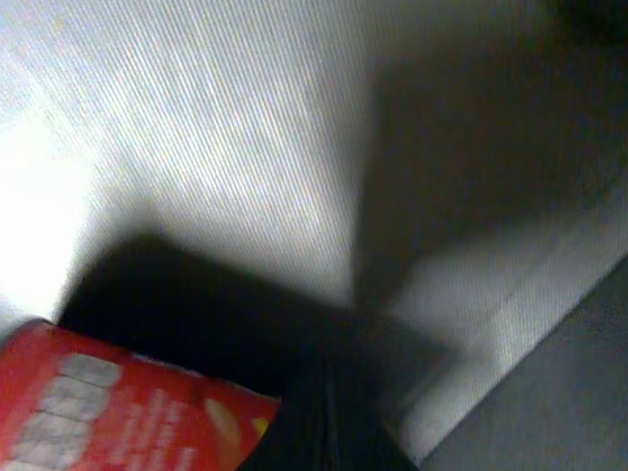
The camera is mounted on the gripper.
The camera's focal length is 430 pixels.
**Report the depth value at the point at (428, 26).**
Maybe 8.5 cm.

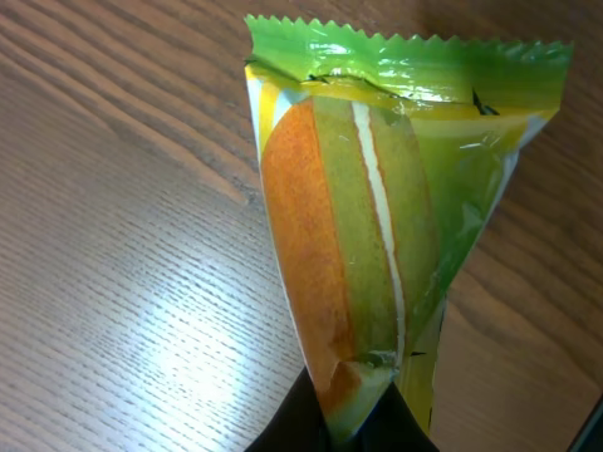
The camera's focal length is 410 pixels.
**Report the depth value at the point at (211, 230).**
Maybe 21.8 cm.

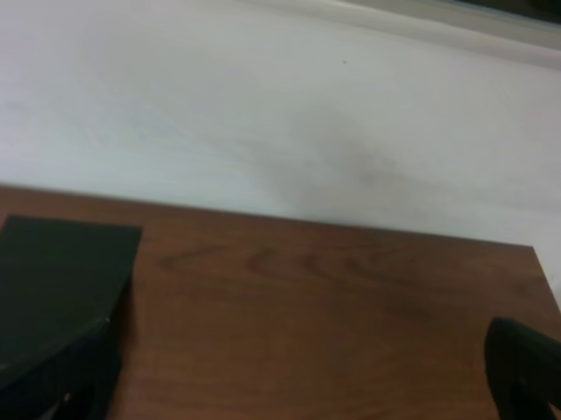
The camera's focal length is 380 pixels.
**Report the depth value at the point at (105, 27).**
Maybe 44.1 cm.

